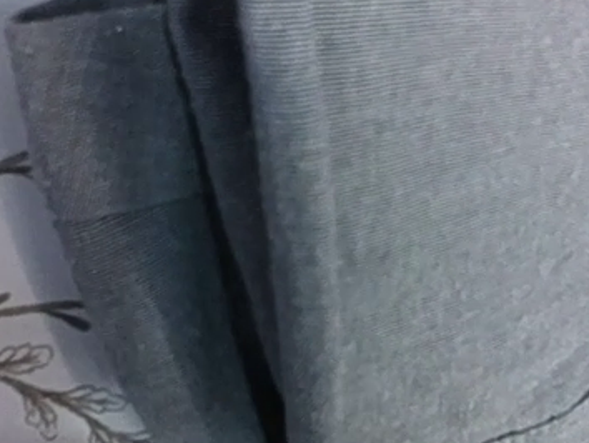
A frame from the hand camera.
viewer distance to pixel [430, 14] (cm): 8.8
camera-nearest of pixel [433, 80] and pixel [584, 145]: pixel [433, 80]
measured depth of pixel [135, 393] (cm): 8.1
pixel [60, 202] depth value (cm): 7.0
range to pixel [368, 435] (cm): 9.6
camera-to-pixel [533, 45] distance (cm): 9.9
